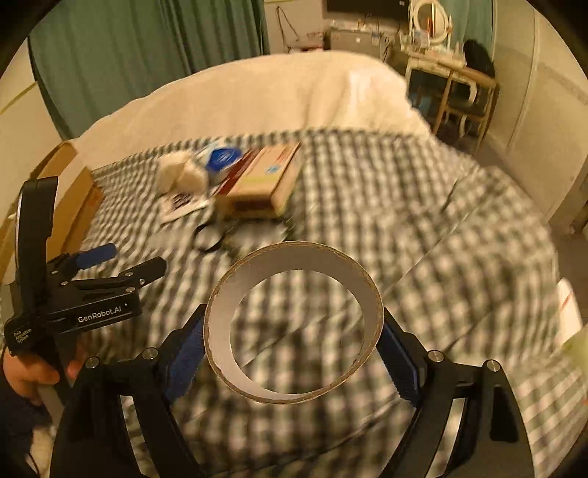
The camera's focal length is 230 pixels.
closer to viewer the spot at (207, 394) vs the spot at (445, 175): The spot at (207, 394).
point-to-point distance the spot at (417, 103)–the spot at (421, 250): 203 centimeters.
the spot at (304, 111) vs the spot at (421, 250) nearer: The spot at (421, 250).
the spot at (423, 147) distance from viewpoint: 25 centimeters.
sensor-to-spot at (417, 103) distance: 148 centimeters.
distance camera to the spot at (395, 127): 30 centimeters.
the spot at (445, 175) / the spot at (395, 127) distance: 12 centimeters.
